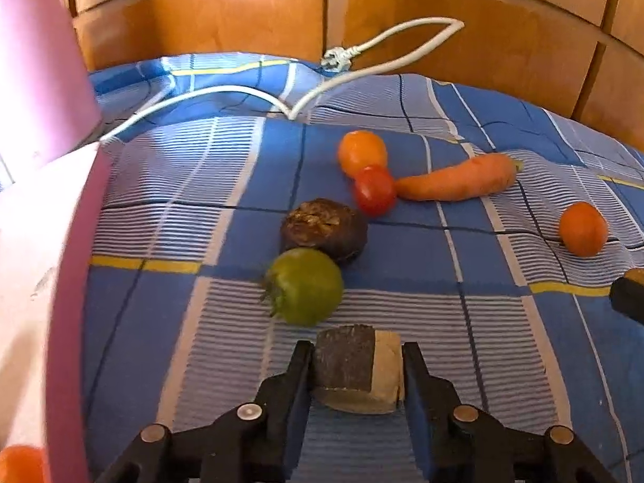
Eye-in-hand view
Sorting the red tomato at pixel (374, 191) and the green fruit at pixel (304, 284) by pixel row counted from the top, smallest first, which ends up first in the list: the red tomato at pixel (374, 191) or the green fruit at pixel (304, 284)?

The red tomato.

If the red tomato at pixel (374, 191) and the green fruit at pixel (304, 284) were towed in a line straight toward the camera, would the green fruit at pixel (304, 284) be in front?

Yes.

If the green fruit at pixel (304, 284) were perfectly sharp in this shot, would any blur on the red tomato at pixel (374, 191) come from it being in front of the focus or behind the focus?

Behind the focus.

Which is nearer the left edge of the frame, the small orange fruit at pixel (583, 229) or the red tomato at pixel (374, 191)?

The red tomato.

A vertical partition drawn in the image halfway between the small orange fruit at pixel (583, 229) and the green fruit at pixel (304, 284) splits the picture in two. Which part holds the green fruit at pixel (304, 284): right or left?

Left.

